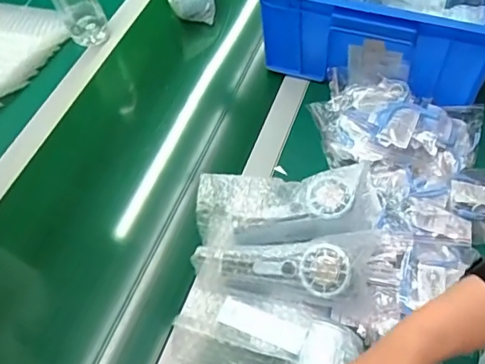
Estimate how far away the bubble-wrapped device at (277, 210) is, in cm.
58.2
